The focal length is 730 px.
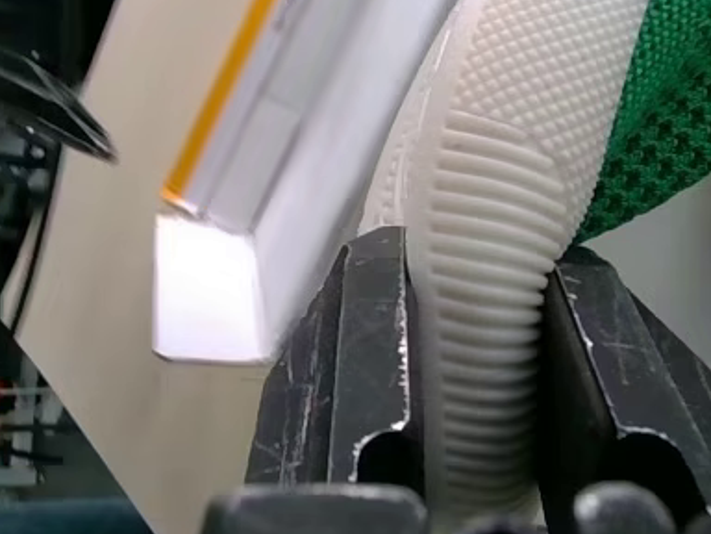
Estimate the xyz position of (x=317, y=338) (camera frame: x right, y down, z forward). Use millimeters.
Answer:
(-4, 7, 71)

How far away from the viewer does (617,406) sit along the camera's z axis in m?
0.061

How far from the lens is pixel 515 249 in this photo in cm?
7.5

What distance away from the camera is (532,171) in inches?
3.01

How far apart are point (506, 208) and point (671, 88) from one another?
36 mm

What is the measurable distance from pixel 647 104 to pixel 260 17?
216 mm

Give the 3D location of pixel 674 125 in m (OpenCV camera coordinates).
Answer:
(0.042, -0.019, 0.092)

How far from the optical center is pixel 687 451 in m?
0.059

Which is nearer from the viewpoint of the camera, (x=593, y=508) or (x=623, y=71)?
(x=593, y=508)

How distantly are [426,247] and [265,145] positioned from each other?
0.780ft

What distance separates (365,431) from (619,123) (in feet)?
0.168

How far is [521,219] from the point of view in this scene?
0.247ft

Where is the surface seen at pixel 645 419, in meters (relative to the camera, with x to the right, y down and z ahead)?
(0.025, 0.013, 0.061)

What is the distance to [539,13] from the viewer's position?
0.082 metres

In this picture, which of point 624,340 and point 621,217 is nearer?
point 624,340

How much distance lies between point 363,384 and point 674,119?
2.27 inches

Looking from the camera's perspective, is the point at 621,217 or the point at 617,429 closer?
the point at 617,429

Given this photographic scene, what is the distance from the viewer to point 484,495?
0.076m

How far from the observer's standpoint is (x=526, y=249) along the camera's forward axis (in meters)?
0.075

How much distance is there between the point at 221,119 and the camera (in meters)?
0.287
